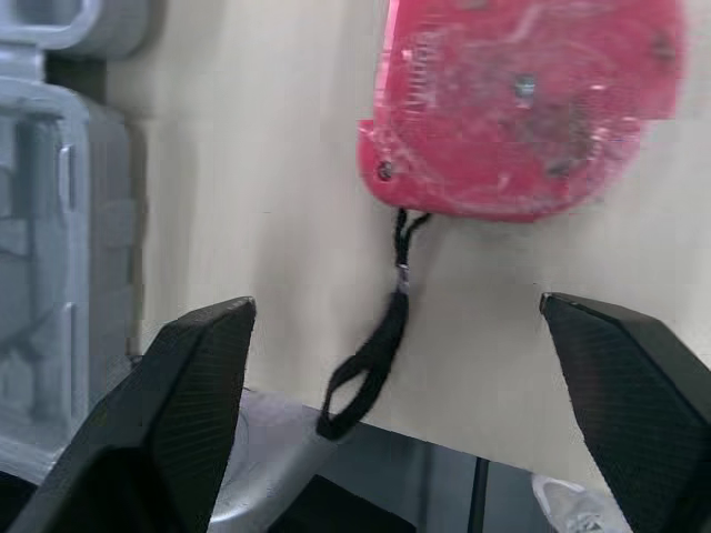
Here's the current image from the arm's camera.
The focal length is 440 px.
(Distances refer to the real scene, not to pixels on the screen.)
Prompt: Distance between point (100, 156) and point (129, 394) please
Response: 7.9cm

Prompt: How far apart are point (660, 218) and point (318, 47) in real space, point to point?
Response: 9.1cm

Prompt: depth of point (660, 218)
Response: 9.6cm

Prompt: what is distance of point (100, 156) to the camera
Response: 11.4cm

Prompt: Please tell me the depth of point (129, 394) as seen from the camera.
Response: 6.2cm

